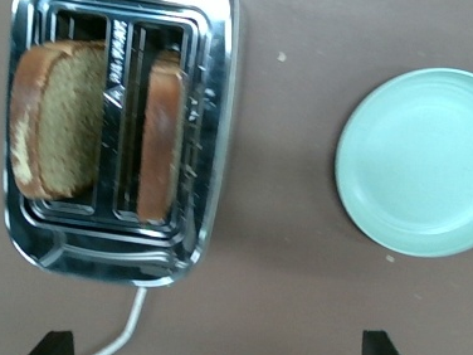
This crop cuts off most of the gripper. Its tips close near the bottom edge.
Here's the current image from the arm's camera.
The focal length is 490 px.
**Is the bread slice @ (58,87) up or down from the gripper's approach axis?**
up

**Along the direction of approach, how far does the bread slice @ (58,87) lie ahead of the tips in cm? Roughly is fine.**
15 cm

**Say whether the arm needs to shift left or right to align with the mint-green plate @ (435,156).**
right

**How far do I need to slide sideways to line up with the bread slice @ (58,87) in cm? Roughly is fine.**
left: 11 cm

